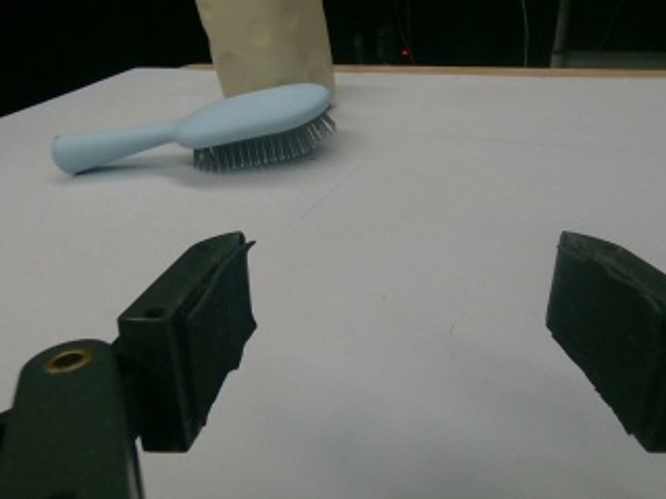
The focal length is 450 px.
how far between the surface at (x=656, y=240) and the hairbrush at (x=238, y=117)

Approximately 25.5cm.

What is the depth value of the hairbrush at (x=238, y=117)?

Approximately 31.1cm.

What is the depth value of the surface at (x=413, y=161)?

Approximately 30.3cm.

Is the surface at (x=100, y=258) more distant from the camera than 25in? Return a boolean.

False

